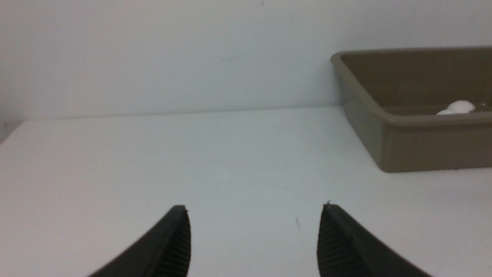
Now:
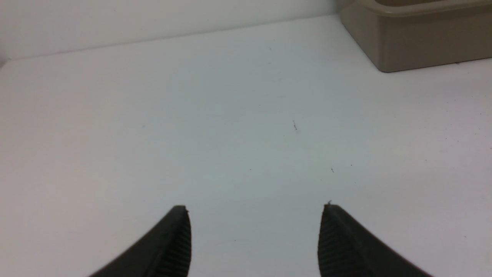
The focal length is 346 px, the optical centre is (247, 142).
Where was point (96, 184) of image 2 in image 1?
[93, 263]
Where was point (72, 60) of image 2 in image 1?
[86, 126]
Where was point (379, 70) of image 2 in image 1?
[381, 169]
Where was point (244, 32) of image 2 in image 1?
[253, 116]
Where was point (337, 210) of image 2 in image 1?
on the gripper
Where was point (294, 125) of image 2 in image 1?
[296, 218]
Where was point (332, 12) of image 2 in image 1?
[337, 104]
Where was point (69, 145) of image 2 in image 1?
[71, 216]
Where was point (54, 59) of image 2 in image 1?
[69, 123]
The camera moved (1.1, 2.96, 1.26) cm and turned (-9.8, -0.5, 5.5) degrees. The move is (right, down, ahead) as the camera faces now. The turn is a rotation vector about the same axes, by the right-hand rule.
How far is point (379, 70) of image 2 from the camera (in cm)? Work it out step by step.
Same point in image 1: (381, 169)
Lens distortion: small
Without the rotation = (381, 169) rotated by (9.8, 0.5, -5.5) degrees = (384, 96)
Shift in y = 96 - 70 = 26 px
Pixels from centre = 96 - 142 = -46 px
Depth = (focal length * move down - pixels from centre * move ahead) / shift = (346 * 2.96 - (-46) * 1.26) / 26 = (1024.16 - (-57.96)) / 26 = 1082.12 / 26 = 41.6 cm
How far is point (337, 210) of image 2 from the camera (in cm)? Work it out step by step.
Same point in image 1: it moves with the camera, so can't triangulate
Depth ≈ 11.1 cm
